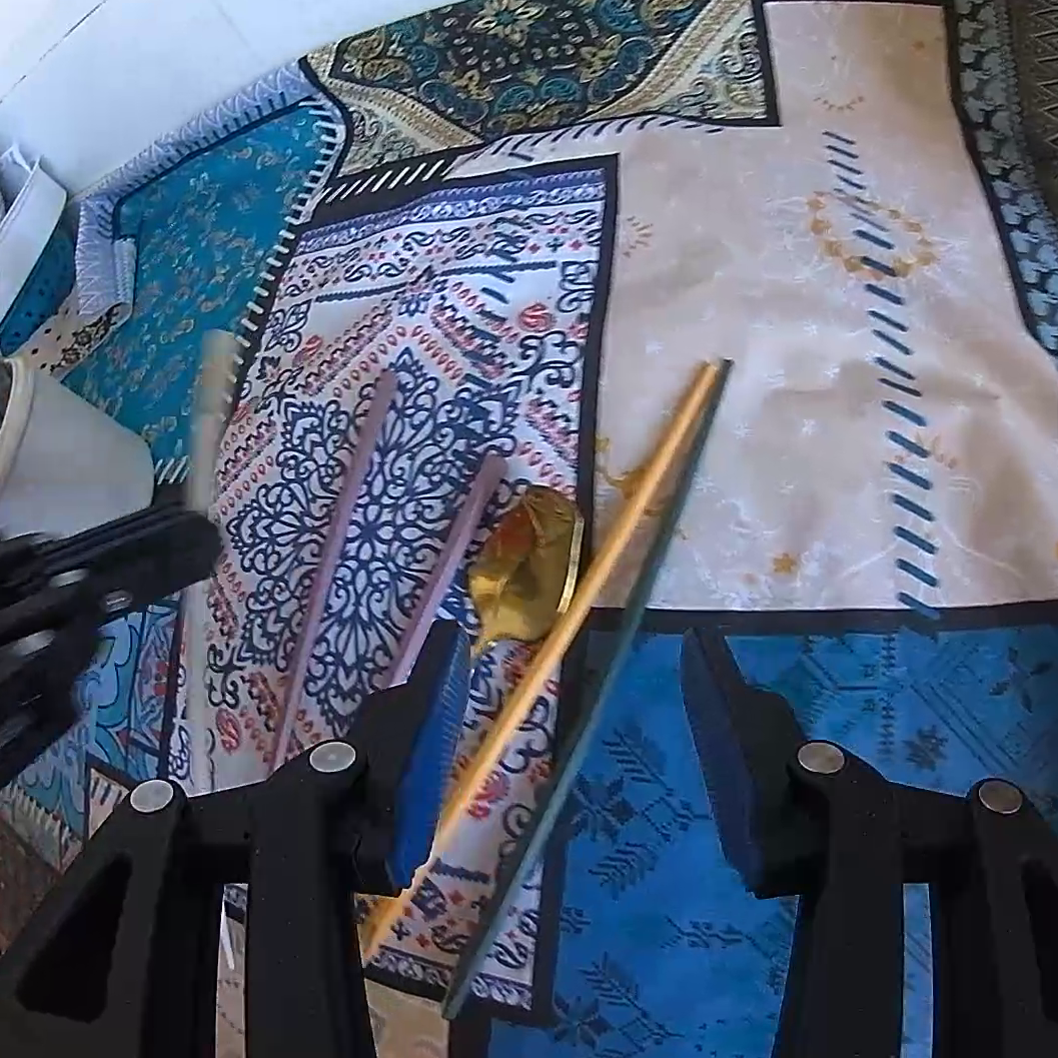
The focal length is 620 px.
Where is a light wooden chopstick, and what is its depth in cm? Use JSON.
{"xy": [689, 411], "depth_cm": 19.5}
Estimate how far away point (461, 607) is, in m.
0.20
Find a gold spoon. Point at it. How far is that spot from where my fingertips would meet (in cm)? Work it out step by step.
Where the fingertips would meet: at (574, 658), depth ≈ 12.9 cm
Gold spoon: at (522, 575), depth ≈ 18.3 cm
Ahead = object depth − fingertip depth = 18.3 − 12.9 = 5.4 cm
Right of the fingertips ≈ -1.5 cm
Down from the fingertips ≈ -1.1 cm
Distance = √(ahead² + right² + down²) = √(5.4² + (-1.5)² + (-1.1)²) = 5.7 cm
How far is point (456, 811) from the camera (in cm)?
17.1
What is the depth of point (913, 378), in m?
0.18
